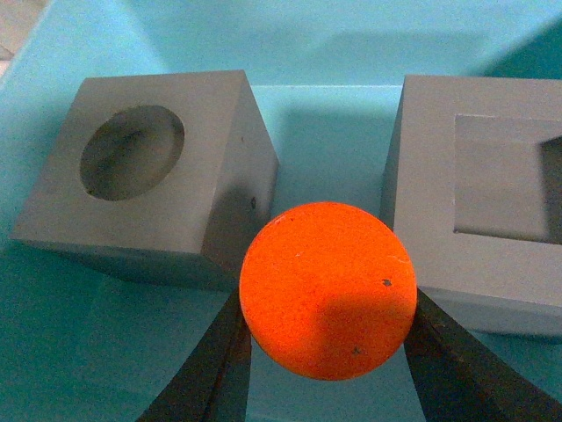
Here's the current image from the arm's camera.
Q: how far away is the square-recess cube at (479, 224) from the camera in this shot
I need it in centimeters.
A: Approximately 12 centimeters
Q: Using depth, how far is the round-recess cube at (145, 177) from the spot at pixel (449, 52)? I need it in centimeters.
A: Approximately 20 centimeters
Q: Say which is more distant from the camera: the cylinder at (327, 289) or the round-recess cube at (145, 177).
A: The round-recess cube
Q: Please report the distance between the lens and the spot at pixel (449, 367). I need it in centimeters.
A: Approximately 7 centimeters
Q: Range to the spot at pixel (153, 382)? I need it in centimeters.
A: Approximately 19 centimeters
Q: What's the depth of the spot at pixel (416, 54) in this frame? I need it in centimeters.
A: Approximately 22 centimeters
